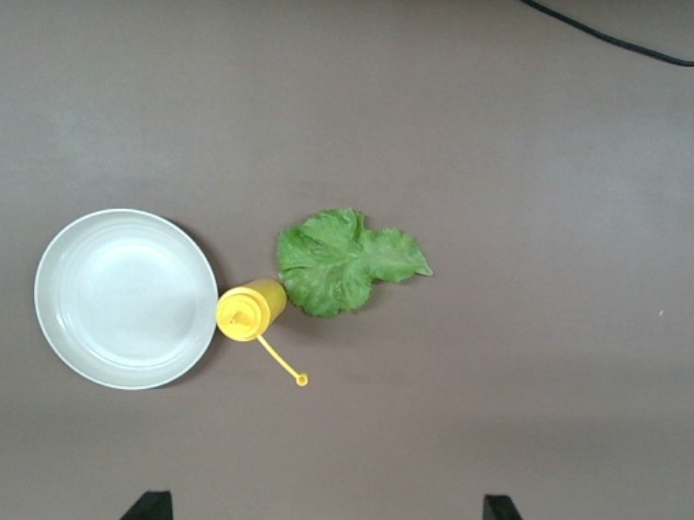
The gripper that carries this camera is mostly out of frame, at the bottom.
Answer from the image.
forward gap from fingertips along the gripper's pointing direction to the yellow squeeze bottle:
12 inches
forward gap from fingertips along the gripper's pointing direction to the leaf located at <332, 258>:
17 inches
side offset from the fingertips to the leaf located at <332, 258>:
Left by 1 inch
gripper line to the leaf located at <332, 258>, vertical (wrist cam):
Up by 3 inches
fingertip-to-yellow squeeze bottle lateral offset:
Left by 3 inches
